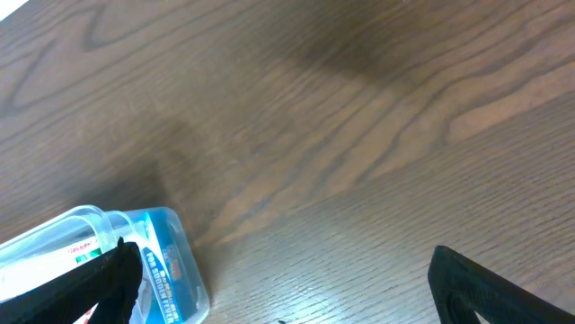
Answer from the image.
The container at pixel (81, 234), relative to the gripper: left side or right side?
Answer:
left
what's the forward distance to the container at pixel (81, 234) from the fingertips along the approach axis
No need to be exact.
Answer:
4 inches
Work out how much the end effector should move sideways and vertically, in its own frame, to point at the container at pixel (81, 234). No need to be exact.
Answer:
6 inches left and 3 inches down
